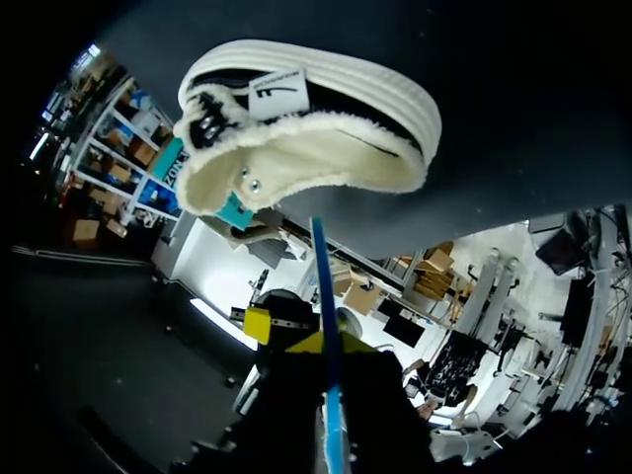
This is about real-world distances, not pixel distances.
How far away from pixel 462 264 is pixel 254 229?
2364mm

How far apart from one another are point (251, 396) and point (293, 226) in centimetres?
148.8

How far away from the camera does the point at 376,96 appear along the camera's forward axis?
0.08 m

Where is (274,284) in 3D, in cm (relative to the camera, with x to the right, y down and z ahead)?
(-92.5, 54.0, 334.0)

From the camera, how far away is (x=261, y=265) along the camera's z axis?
11.302 ft

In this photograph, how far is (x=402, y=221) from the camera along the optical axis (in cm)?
29.0

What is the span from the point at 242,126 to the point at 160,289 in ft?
14.91

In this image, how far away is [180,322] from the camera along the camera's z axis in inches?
118.70

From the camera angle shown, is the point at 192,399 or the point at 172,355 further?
the point at 172,355

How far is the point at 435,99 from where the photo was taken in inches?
3.43

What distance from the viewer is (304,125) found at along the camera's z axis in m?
0.09

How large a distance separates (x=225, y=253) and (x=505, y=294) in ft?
13.30

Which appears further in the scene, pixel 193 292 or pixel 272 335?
pixel 193 292

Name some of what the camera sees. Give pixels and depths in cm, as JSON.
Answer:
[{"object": "shoe", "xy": [306, 128], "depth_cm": 9.2}]

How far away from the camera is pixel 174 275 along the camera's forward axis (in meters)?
3.29

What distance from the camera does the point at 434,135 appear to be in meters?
0.10

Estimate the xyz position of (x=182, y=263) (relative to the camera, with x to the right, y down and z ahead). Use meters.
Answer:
(-2.951, 0.214, 3.386)

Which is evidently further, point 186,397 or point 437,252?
point 186,397
